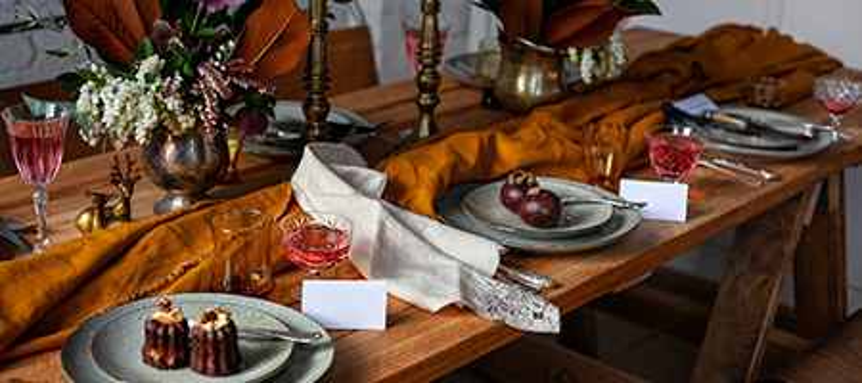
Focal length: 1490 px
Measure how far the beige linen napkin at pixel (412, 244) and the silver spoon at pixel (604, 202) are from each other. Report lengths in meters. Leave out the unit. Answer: 0.32
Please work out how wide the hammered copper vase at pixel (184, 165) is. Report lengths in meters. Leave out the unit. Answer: 0.13
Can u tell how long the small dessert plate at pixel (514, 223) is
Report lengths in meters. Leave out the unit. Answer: 0.20
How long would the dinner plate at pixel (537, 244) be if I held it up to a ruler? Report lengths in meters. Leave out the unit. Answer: 0.27
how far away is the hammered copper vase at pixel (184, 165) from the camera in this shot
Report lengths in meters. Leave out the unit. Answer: 1.95
